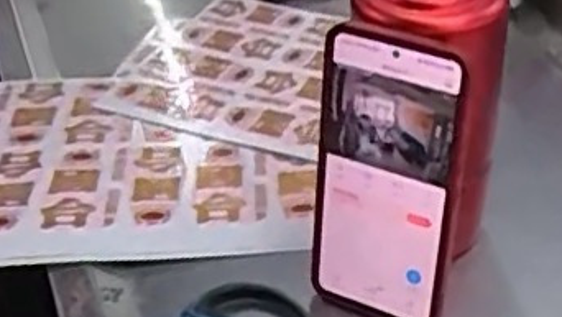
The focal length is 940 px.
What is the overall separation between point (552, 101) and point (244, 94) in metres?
0.240

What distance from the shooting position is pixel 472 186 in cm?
53.7

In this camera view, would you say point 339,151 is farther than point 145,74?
No

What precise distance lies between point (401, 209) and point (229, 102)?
265mm

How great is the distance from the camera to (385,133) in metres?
0.487

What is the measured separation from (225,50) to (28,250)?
26.8cm

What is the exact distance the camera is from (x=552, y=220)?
60.1 cm

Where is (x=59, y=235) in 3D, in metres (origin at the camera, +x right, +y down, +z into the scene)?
(-0.138, 0.049, 0.608)

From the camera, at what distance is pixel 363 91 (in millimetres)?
483

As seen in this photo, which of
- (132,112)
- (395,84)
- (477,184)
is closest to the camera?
(395,84)

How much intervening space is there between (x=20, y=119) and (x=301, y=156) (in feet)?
0.681

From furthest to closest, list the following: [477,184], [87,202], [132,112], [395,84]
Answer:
1. [132,112]
2. [87,202]
3. [477,184]
4. [395,84]

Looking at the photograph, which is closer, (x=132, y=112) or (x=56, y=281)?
(x=56, y=281)

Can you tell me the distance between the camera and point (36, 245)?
59.9cm

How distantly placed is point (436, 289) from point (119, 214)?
22.5 centimetres

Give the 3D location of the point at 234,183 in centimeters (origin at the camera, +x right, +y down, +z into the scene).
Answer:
(-3.2, 1.7, 65.0)

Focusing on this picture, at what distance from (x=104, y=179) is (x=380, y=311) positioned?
224 millimetres

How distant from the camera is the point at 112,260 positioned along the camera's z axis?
0.593 m

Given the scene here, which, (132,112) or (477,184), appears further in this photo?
(132,112)

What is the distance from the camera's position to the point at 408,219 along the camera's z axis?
1.647 ft

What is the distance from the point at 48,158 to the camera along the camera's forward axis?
26.54 inches

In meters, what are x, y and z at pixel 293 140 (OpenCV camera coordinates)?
(0.009, -0.013, 0.685)

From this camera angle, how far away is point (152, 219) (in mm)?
621
